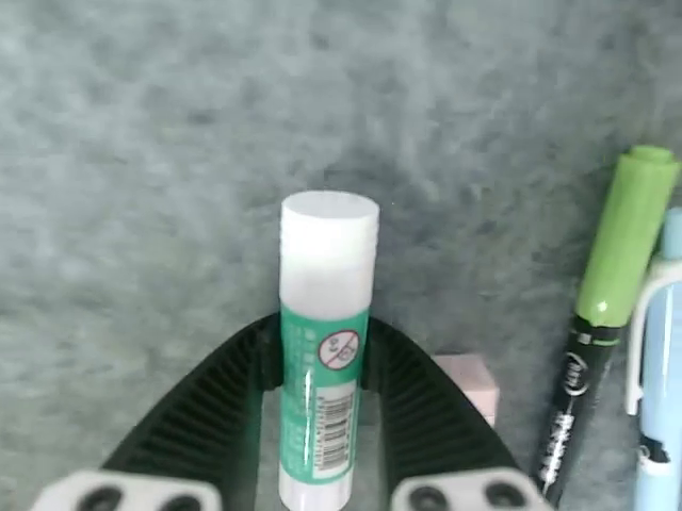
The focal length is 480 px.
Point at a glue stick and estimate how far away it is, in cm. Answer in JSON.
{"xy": [330, 228], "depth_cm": 9.6}
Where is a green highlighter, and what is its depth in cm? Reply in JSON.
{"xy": [645, 178], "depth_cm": 10.6}
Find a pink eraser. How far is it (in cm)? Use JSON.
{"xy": [467, 369], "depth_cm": 13.0}
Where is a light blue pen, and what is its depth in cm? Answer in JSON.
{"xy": [656, 316], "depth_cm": 12.4}
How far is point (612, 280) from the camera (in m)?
0.115
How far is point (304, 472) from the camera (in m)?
0.123
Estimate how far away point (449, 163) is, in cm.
11.3
